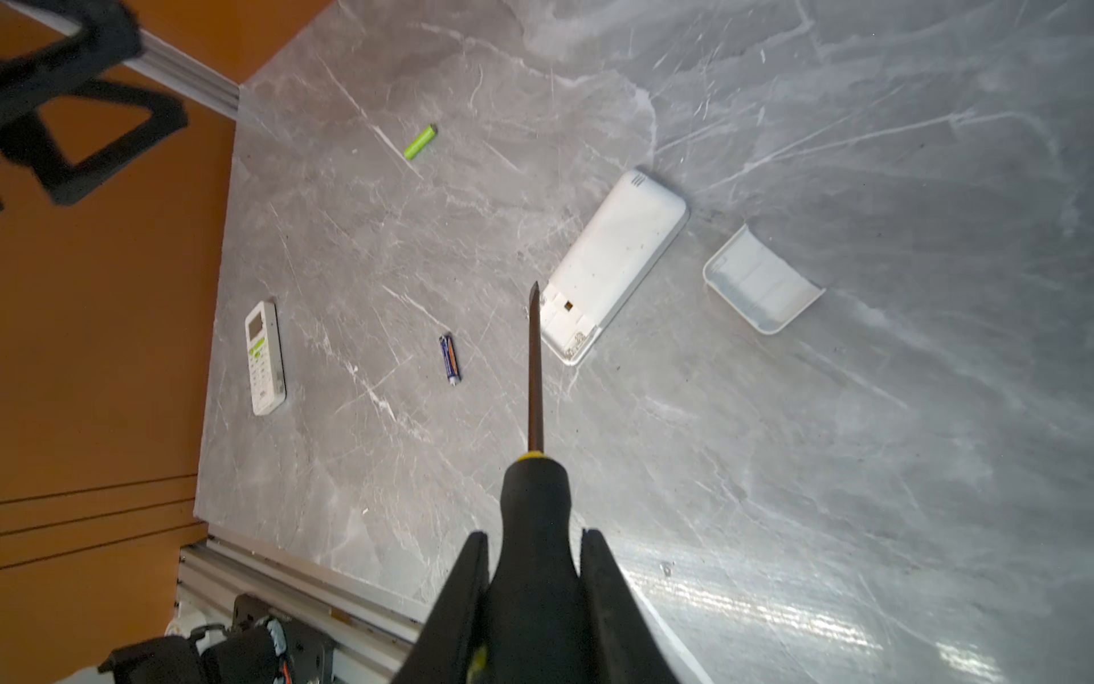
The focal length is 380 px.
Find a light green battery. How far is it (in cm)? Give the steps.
Position in the image: (427, 134)
Edges: (405, 157), (435, 126)
Apparent span = √((435 − 405)² + (157 − 126)²) = 43 px
Physical span ≈ 4.6 cm
Distance from the camera = focal length × physical span / apparent span = 380 × 4.6 / 43 = 40.7 cm
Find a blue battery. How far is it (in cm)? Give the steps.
Position in the image: (446, 338)
Edges: (444, 334), (455, 384)
Apparent span = √((455 − 444)² + (384 − 334)²) = 51 px
Physical span ≈ 4.4 cm
Distance from the camera = focal length × physical span / apparent span = 380 × 4.4 / 51 = 32.8 cm
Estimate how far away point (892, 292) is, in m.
0.197
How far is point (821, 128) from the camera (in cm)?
22.2
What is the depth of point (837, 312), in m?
0.208
